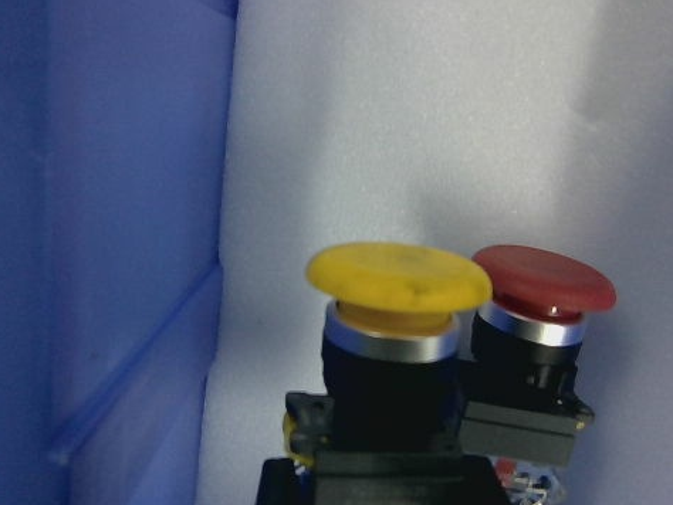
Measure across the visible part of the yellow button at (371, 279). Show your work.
Actual size ≈ 4.2 cm
Edge pixels: (306, 272), (490, 293)
Size in the image = √((490 − 306)² + (293 − 272)²) = 185 px
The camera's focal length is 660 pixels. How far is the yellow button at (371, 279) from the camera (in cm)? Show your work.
Distance = focal length × actual size ÷ size in the image = 660 × 4.2 ÷ 185 = 15.0 cm
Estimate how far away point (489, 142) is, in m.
0.20
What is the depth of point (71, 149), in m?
0.10
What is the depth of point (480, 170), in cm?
19.7
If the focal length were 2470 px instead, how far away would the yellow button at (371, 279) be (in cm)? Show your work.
Distance = focal length × actual size ÷ size in the image = 2470 × 4.2 ÷ 185 = 56.1 cm
